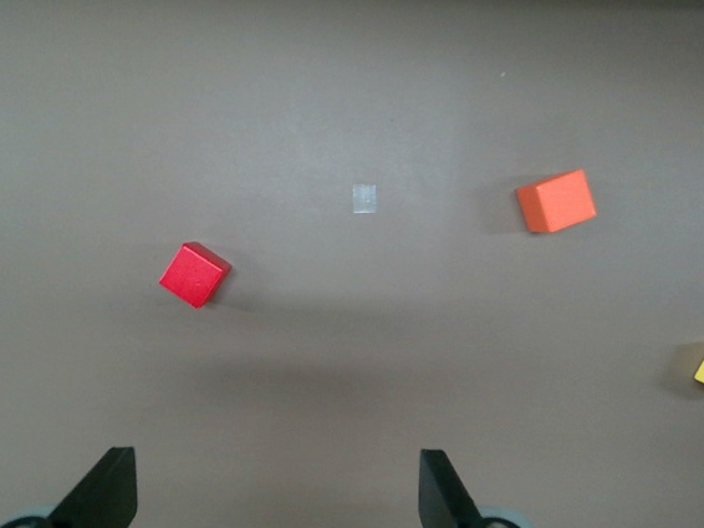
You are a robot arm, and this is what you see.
Which horizontal direction must the orange-red cube at 555,202 itself travel to be centred in the picture? Left
To get to the orange-red cube at 555,202, must the red block at 194,275 move right or left in the picture? Right
Is the red block at 194,275 too wide to fit between gripper fingers that open to 31 millimeters? Yep
